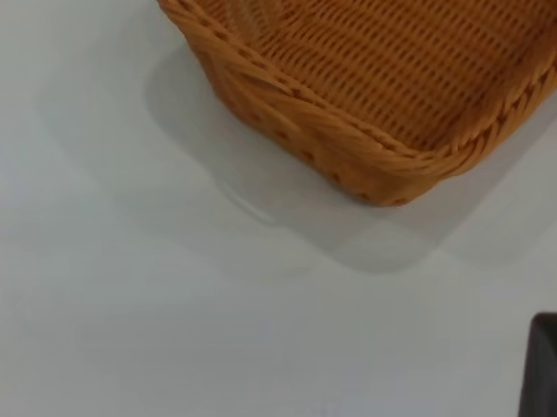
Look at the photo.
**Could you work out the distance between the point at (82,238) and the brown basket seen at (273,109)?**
That's roughly 5.1 inches.

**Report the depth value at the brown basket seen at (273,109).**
Estimated at 17.7 inches.

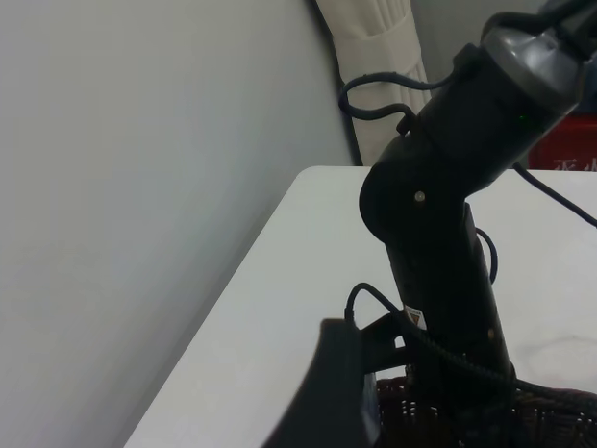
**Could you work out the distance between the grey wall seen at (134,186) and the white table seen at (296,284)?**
That's roughly 10.0 inches.

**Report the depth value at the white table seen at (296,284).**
Estimated at 31.3 inches.

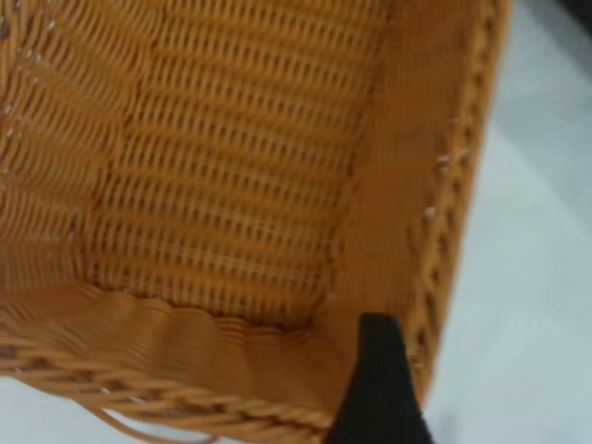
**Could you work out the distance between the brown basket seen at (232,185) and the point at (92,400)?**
That's roughly 5.7 inches.

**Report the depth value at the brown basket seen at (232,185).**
Estimated at 12.2 inches.

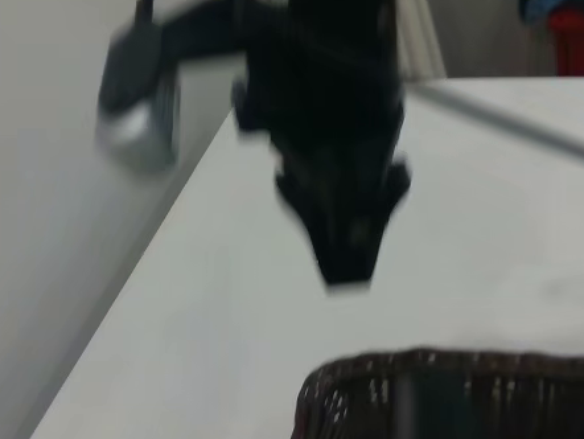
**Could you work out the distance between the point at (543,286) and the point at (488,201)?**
That's roughly 4.1 inches.

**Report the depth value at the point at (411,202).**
Estimated at 30.0 inches.

